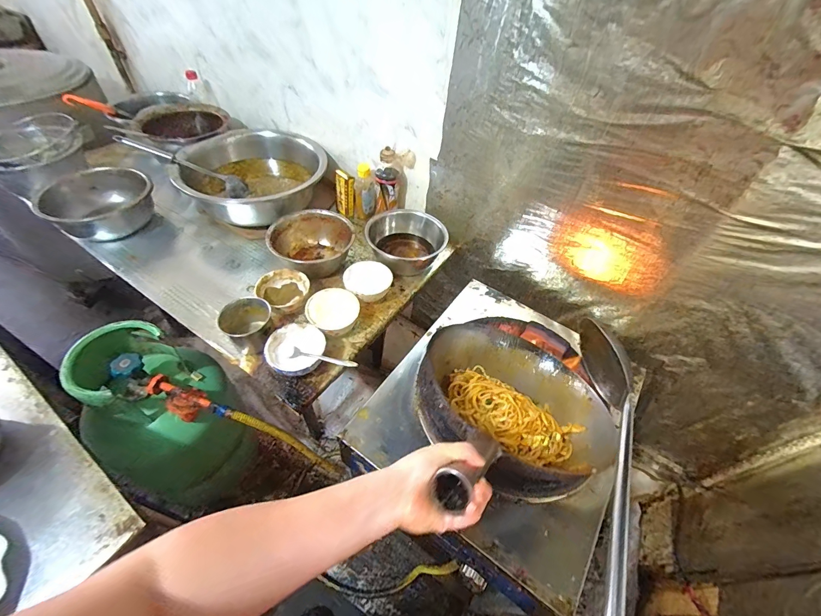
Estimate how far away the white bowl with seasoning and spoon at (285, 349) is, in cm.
70.3
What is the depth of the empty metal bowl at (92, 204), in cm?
91.3
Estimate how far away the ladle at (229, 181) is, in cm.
94.0
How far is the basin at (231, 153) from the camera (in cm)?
100.0
